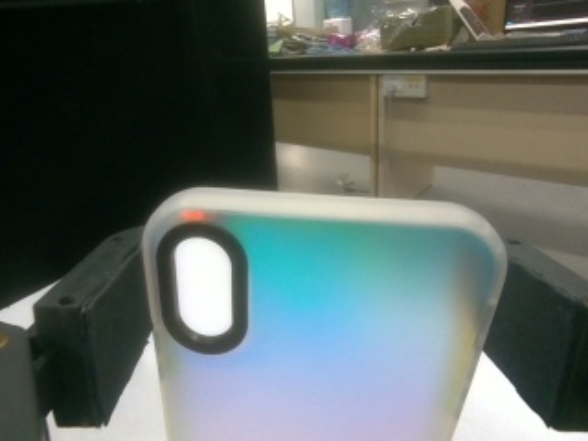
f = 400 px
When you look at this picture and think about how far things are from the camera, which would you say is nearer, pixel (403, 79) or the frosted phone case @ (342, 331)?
The frosted phone case @ (342, 331).
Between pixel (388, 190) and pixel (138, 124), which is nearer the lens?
It's pixel (138, 124).
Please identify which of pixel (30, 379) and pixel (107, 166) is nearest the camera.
Pixel (30, 379) is in front.
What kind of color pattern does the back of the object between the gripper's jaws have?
a soft iridescent gradient
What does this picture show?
A frosted, iridescent phone case with an oval camera cutout sits between two black gripper jaws, with a cluttered countertop in the background.
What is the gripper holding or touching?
a phone case
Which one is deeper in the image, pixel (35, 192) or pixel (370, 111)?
It would be pixel (370, 111).
